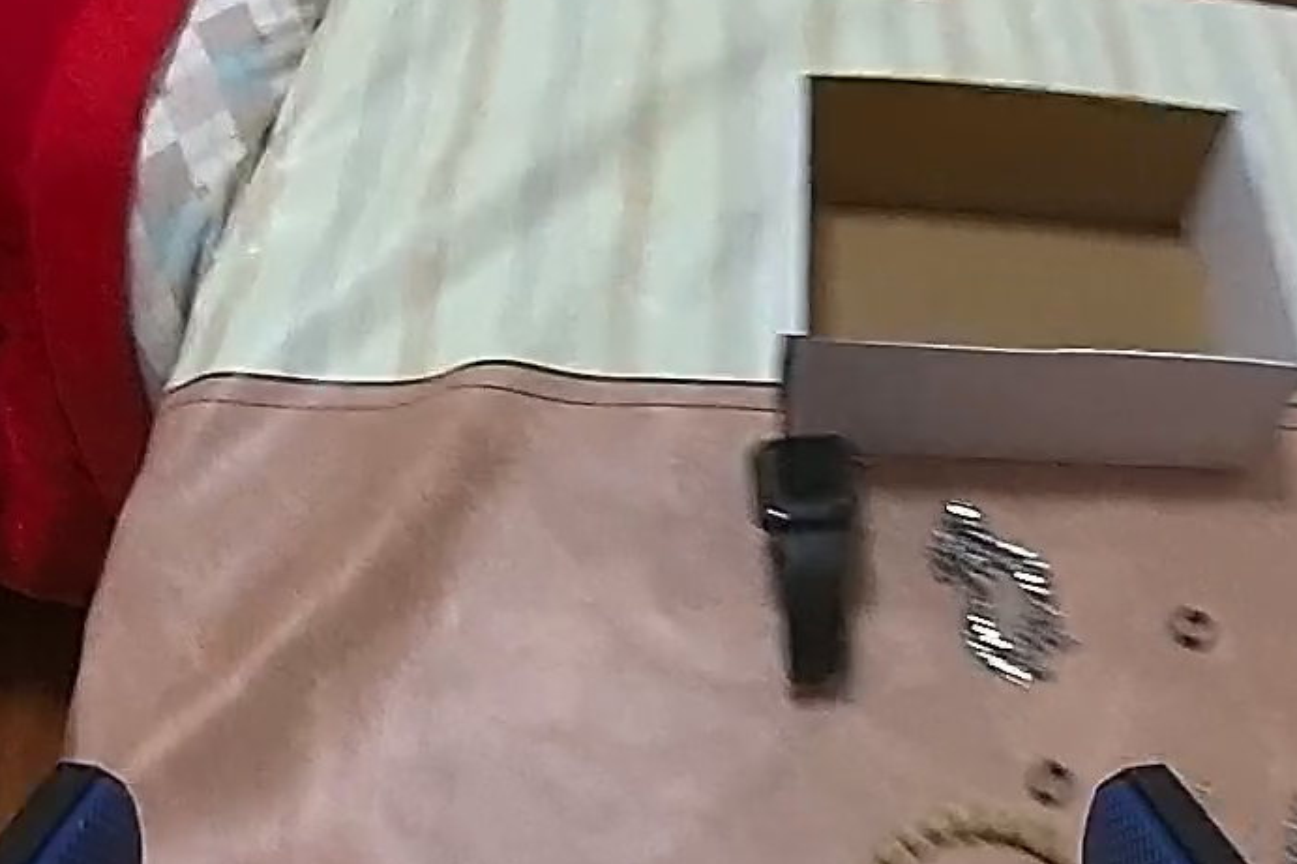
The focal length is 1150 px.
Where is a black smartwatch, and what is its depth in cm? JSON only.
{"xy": [808, 471], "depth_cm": 34.6}
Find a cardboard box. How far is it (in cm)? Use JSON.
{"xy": [1028, 276], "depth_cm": 43.1}
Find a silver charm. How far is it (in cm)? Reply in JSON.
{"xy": [1018, 632], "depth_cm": 36.1}
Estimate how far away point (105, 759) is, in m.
0.359
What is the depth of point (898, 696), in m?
0.354
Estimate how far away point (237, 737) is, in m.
0.354
